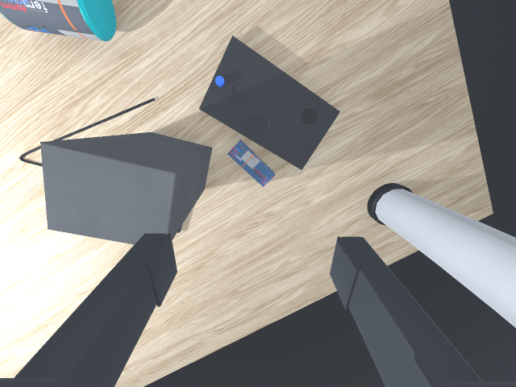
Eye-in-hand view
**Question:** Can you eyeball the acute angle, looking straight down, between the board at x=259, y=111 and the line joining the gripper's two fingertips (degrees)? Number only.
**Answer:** 29

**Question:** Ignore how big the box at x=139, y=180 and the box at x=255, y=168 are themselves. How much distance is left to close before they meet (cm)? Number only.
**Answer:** 3

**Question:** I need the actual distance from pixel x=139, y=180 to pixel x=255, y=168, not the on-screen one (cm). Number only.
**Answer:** 21

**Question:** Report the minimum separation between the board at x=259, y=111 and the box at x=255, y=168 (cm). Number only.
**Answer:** 1

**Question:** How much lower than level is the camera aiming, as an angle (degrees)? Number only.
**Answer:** 70

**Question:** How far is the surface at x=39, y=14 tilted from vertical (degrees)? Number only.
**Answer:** 44

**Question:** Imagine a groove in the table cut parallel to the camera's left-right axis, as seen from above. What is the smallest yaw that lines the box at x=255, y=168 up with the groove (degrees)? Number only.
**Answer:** 44

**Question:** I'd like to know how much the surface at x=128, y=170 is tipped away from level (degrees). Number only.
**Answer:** 0

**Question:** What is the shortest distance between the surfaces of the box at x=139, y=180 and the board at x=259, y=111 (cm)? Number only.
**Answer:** 5

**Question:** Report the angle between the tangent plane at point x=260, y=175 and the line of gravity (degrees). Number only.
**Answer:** 90

